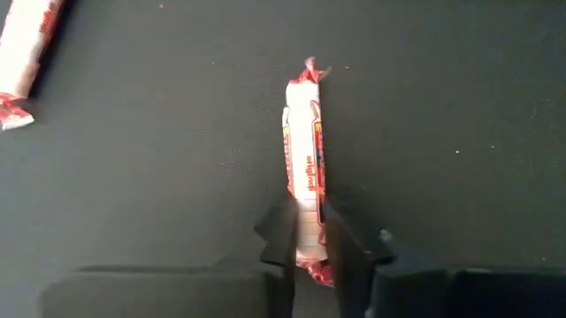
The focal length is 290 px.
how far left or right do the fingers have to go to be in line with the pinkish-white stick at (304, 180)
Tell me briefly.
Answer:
Looks like 0.3 centimeters left.
